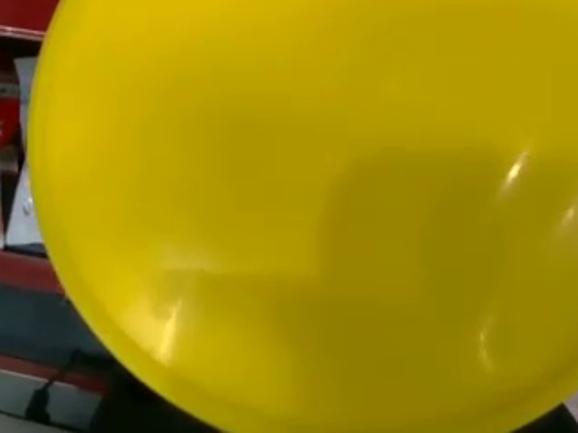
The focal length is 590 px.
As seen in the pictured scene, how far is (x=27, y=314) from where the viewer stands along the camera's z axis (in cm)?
103.7

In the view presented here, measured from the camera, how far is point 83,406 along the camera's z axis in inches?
40.51

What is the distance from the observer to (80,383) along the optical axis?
1.008m

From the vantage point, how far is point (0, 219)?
0.647 meters

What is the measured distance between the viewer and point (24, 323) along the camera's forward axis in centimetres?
103.2

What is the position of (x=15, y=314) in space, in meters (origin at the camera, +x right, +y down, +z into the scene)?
(-0.496, 0.179, 1.037)

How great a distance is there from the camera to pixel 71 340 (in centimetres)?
102.3

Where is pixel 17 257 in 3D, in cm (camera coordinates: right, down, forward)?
(-30.5, 4.6, 64.4)

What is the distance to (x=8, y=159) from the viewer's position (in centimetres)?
66.3

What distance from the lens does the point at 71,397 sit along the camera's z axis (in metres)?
1.031
